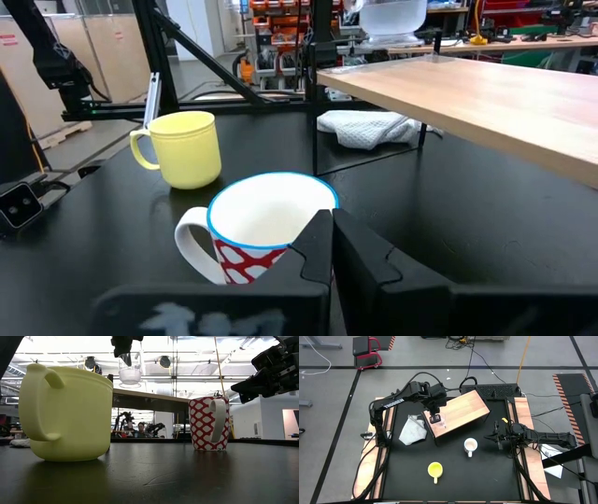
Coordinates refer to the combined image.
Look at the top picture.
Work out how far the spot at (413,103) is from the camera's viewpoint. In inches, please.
9.4
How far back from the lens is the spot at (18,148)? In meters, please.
2.106
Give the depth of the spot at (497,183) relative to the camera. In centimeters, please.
40.5
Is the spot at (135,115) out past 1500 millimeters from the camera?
no
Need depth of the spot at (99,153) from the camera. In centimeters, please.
249.5
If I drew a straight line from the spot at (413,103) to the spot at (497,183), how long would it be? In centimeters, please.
25.3
